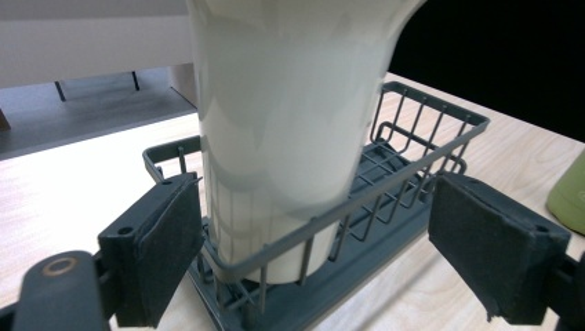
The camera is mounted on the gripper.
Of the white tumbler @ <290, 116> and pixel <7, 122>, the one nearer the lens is the white tumbler @ <290, 116>.
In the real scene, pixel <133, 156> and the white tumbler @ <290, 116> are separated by 287 mm, point to point.
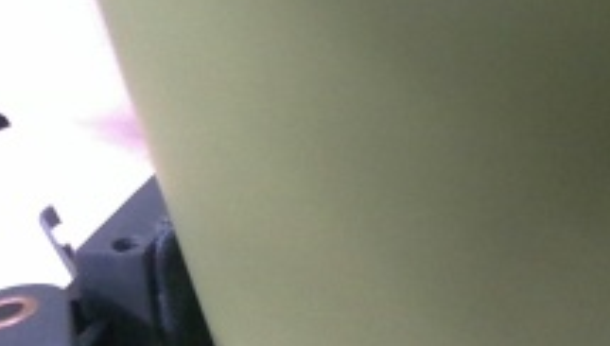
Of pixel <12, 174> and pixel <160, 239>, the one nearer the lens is pixel <160, 239>.
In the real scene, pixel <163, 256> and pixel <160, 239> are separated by 2 mm, point to point.
